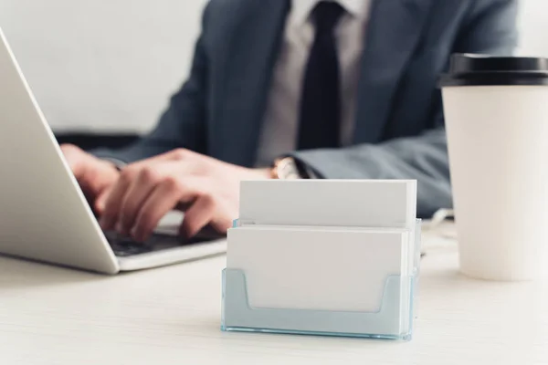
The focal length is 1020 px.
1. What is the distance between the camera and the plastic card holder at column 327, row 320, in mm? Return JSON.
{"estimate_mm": 529}
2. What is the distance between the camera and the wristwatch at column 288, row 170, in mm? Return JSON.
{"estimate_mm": 898}
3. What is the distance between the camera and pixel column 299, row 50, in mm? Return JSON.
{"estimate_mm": 1344}
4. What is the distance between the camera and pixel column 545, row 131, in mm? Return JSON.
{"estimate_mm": 633}
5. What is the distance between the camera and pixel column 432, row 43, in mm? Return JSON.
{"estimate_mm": 1214}
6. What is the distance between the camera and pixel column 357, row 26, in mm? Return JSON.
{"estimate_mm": 1295}
